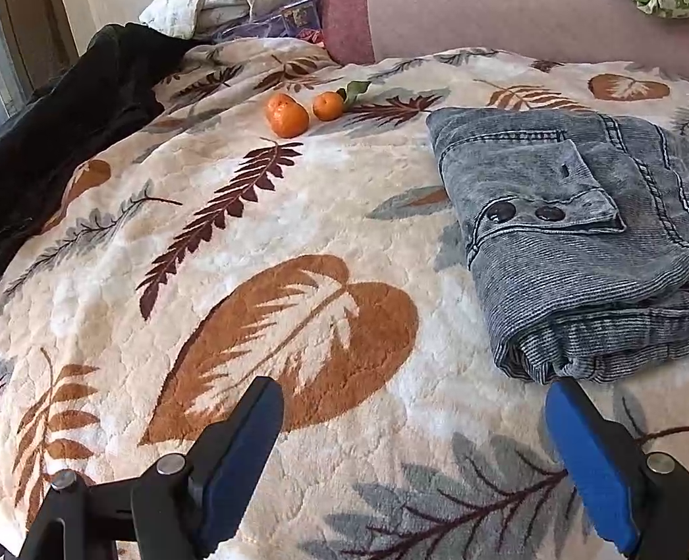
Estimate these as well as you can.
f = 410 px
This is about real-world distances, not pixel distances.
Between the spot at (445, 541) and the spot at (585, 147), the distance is 0.233m.
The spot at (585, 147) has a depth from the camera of 0.212m.
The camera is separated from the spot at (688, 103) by 0.336m.
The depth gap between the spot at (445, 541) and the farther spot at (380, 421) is 0.041m.
